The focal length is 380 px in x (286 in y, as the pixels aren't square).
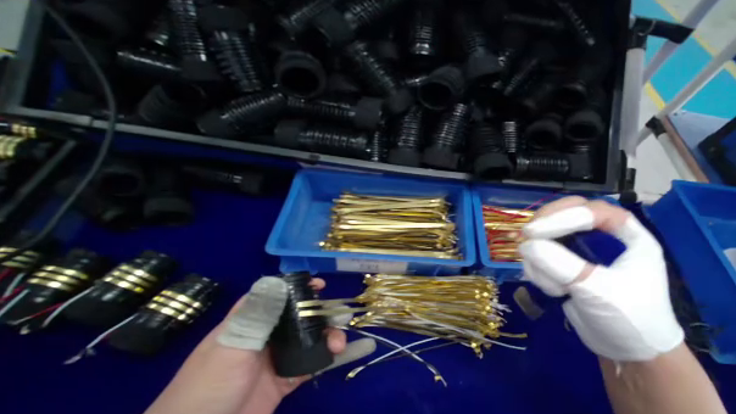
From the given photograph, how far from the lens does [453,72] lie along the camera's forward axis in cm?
39.0

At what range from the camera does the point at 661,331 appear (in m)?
0.186

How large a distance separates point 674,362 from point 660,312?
0.046 m

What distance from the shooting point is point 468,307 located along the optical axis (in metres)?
0.378

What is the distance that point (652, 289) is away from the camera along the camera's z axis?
0.192 m

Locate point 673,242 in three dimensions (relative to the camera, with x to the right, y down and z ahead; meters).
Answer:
(0.413, 0.062, 0.443)

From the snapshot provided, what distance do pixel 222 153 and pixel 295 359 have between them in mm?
312

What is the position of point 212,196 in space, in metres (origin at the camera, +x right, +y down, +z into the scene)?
(-0.176, -0.015, 0.493)

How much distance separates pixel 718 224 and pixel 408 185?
1.659ft

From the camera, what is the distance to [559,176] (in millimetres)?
390

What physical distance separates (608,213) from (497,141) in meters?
0.231

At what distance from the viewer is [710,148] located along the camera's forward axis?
614mm

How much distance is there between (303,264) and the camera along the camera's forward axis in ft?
1.349

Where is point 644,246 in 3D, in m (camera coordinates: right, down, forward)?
(0.161, 0.030, 0.194)

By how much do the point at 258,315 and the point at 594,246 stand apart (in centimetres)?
20.8

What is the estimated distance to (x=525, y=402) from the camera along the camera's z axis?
332 millimetres

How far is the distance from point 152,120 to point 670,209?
62.7 centimetres

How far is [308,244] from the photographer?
447 millimetres
